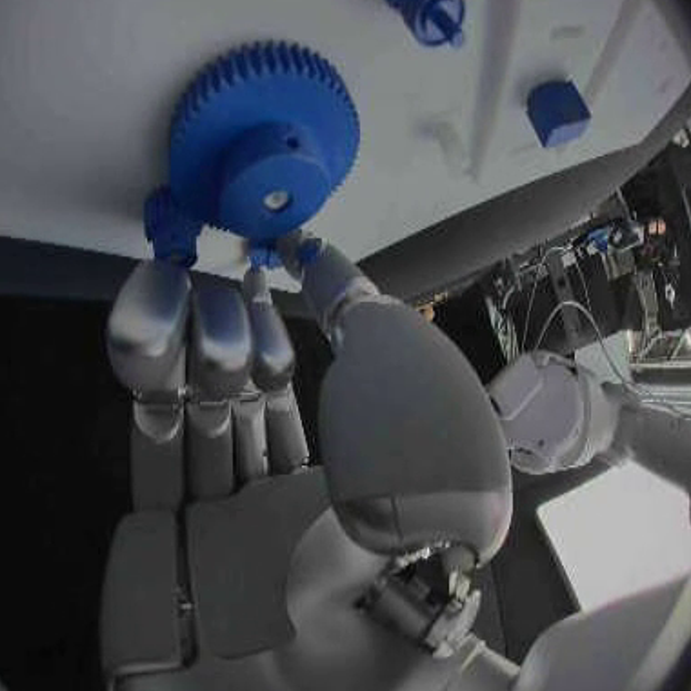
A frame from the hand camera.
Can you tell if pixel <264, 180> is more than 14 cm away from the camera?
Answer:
No.
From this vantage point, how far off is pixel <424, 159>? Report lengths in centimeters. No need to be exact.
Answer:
Roughly 11 cm.
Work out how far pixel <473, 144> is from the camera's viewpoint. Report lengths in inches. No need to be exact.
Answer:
I'd say 4 in.
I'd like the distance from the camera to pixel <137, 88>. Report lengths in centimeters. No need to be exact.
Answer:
Looks like 3 cm.
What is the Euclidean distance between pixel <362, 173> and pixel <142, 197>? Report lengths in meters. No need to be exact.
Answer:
I'd say 0.10 m.
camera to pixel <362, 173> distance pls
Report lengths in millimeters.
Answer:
It's about 111 mm away.
